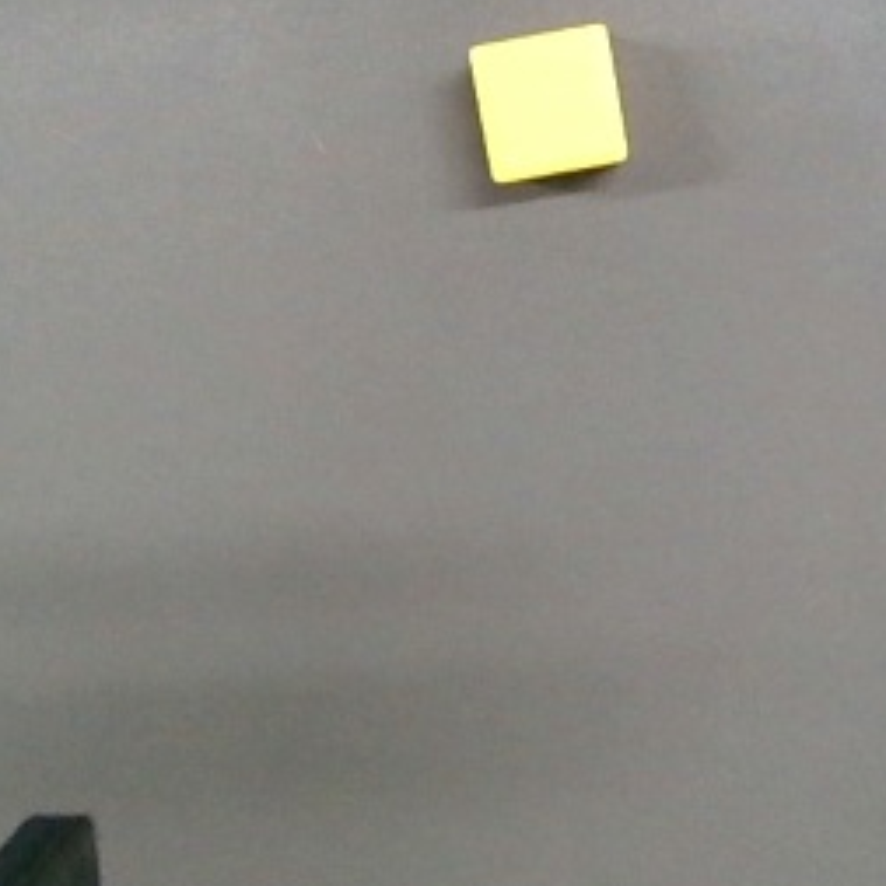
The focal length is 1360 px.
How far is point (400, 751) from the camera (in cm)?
58.5
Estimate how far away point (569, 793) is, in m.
0.585
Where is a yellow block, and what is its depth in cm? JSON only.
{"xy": [544, 89], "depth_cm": 48.7}
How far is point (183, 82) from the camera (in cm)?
54.1
